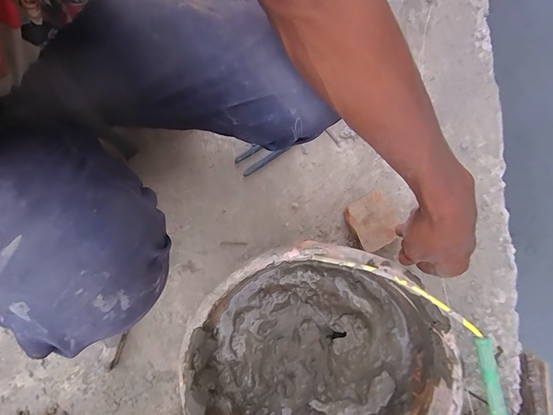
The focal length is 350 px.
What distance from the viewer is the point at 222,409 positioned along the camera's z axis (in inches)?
17.26

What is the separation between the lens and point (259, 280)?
45.7 centimetres

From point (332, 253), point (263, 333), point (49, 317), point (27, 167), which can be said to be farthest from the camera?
point (263, 333)

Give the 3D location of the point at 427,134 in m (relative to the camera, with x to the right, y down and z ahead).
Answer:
(0.128, -0.063, 0.298)

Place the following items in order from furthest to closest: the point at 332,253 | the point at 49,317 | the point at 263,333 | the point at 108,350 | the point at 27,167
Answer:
1. the point at 108,350
2. the point at 263,333
3. the point at 332,253
4. the point at 27,167
5. the point at 49,317

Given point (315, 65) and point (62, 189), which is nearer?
point (62, 189)

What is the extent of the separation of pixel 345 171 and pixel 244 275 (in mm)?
321

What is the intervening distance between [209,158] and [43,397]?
0.476 m

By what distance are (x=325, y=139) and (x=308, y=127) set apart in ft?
1.075

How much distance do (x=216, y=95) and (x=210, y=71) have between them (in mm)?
23

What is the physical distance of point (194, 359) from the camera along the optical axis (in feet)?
1.318

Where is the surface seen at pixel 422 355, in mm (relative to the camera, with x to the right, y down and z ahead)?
(181, 184, 458)

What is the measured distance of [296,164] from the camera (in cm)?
64.0

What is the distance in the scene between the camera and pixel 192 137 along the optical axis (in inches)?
25.05

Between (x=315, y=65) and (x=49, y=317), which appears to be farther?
(x=315, y=65)

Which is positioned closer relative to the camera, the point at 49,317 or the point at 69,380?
the point at 49,317

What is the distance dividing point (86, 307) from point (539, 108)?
64.92 inches

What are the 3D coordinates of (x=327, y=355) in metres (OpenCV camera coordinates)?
(0.066, 0.195, 0.480)

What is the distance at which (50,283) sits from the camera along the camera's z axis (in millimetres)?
200

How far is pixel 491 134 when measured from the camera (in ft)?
2.132

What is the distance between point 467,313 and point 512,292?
3.10 inches

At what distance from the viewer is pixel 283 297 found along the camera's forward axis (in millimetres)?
450

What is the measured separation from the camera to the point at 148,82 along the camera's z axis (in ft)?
1.218
